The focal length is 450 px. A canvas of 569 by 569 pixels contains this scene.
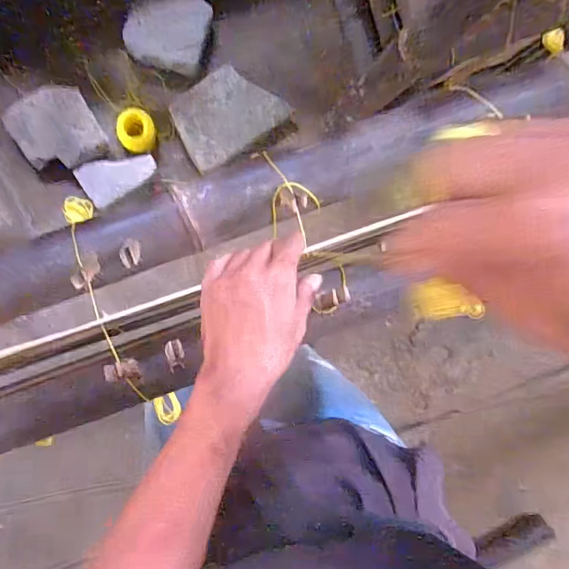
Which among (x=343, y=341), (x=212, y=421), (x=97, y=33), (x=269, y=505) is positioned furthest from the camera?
(x=343, y=341)

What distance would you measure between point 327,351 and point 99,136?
2.836ft

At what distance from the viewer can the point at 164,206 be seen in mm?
387

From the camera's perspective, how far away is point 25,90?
1.067 meters

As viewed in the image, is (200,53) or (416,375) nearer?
(200,53)

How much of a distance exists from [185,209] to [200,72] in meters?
0.935

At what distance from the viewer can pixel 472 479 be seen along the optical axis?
156.1cm

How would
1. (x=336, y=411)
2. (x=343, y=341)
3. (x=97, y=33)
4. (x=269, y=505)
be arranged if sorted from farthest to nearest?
(x=343, y=341), (x=97, y=33), (x=336, y=411), (x=269, y=505)

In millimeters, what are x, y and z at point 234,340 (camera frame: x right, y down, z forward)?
(-37, 41, 310)

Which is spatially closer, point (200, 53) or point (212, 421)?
point (212, 421)

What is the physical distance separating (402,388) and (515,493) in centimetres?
57.5

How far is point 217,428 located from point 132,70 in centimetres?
112.1

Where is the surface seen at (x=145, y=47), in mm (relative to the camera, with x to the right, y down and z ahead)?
(-352, -575, 1130)

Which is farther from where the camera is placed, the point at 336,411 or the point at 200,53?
the point at 200,53

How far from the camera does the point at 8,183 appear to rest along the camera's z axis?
1087mm

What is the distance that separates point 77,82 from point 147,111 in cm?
18.1

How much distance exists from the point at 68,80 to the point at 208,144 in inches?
14.70

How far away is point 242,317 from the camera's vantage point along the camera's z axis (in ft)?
1.032

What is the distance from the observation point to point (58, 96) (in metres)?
1.103

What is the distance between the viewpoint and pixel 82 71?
1.111 metres

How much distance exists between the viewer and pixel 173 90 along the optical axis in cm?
116.9

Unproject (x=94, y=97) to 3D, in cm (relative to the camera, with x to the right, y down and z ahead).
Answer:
(-49.3, -47.1, 113.8)

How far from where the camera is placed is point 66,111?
111.9 cm
